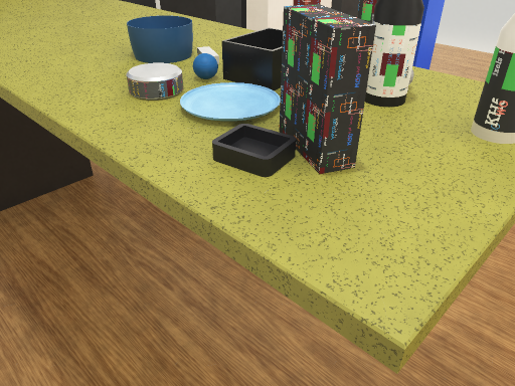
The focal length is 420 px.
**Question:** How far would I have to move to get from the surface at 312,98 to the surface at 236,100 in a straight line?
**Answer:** Roughly 22.0 centimetres

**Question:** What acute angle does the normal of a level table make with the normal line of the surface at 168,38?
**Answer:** Roughly 88 degrees

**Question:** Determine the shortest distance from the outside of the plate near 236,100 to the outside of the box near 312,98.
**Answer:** Roughly 3.8 centimetres

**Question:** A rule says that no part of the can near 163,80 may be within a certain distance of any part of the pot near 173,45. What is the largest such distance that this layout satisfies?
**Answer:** Roughly 10.9 centimetres

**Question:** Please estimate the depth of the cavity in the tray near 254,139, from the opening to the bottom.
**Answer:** Roughly 1.5 centimetres

